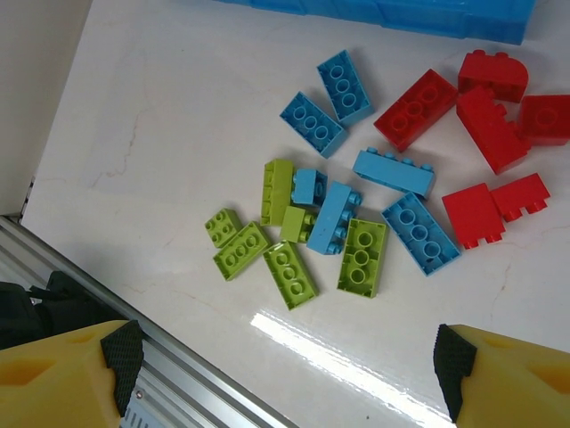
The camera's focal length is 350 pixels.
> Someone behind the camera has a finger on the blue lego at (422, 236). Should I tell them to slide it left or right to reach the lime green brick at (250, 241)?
left
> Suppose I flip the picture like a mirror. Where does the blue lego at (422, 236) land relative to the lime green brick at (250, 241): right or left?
left
